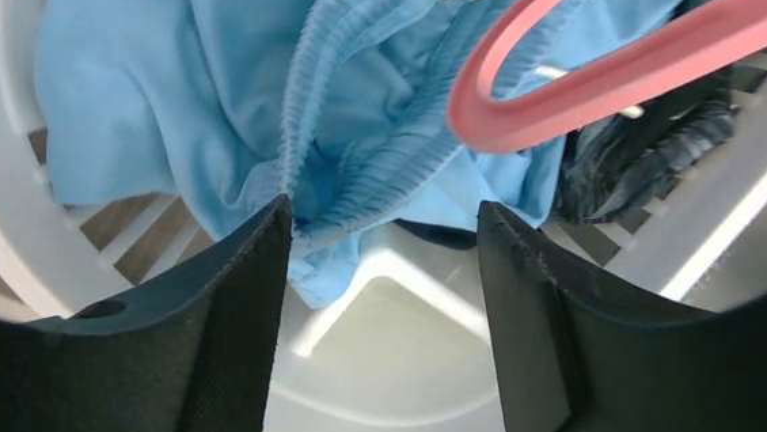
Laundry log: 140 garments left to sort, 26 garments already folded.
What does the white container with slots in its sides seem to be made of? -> It seems to be made of plastic.
State the distance between the gripper fingertips and the spot seen at (226, 42). -> 111 mm
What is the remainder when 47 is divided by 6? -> The remainder is 5.
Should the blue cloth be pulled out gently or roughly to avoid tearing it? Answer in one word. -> Gently
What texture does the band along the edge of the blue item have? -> Gathered, ribbed ruffles
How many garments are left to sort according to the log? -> There are 140 garments left to sort.
